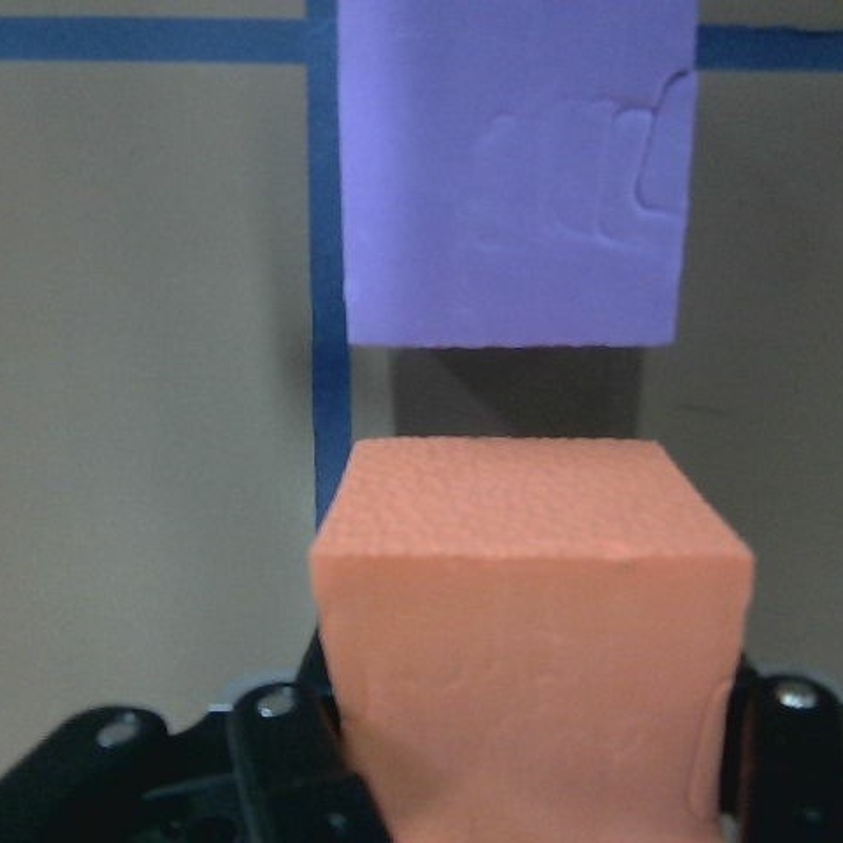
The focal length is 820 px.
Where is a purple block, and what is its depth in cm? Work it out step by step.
Pixel: (517, 130)
Edge pixels: (343, 173), (687, 173)
Size in pixels = 687 - 343 = 344 px
Actual size: about 5.9 cm
Distance = focal length * actual size / size in pixels = 820 * 5.9 / 344 = 14.1 cm
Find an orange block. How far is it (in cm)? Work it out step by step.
Pixel: (533, 601)
Edge pixels: (324, 640), (742, 640)
Size in pixels = 742 - 324 = 418 px
Actual size: about 5.6 cm
Distance = focal length * actual size / size in pixels = 820 * 5.6 / 418 = 11.0 cm
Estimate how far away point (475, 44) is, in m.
0.14
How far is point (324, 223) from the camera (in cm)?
20.2
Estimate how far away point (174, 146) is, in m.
0.20
